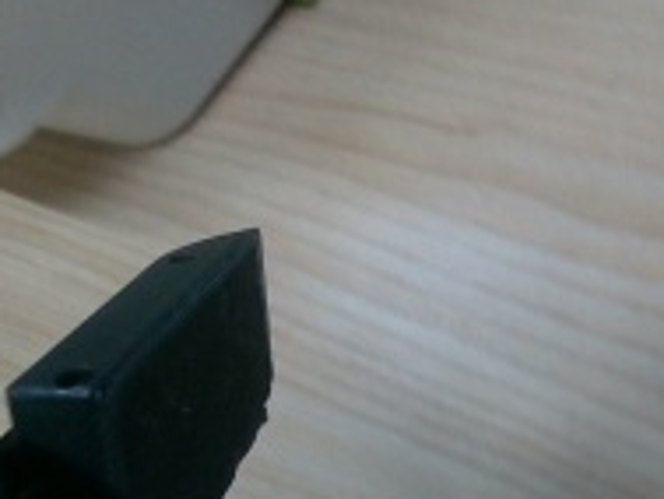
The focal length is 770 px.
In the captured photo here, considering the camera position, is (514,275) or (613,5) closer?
(514,275)

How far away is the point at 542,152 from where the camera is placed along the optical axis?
0.194 metres

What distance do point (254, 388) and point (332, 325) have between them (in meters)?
0.090

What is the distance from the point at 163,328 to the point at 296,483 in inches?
3.80

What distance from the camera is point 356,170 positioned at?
20.7 centimetres

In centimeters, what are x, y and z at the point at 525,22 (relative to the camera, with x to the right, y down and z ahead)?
(5.8, -6.9, 22.5)

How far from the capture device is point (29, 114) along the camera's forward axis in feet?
0.631

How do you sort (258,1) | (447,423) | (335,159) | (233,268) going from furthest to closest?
(258,1), (335,159), (447,423), (233,268)

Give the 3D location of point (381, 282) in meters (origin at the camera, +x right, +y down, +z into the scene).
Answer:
(0.012, 0.008, 0.185)

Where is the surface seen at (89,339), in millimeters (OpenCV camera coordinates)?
(-21, 8, 75)

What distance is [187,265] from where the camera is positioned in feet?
0.293

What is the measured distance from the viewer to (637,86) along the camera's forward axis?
199mm

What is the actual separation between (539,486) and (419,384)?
34 mm

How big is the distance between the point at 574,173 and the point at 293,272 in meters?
0.075

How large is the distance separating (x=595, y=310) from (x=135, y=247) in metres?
0.119

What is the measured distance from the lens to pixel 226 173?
0.218m

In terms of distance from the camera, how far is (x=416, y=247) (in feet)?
0.615

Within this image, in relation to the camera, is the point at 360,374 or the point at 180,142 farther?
the point at 180,142

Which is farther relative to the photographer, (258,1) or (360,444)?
(258,1)

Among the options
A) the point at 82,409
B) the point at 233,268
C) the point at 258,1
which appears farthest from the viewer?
the point at 258,1

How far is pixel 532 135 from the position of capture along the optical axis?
198 millimetres

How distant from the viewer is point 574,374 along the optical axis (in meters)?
0.158

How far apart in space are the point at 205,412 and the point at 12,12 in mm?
129
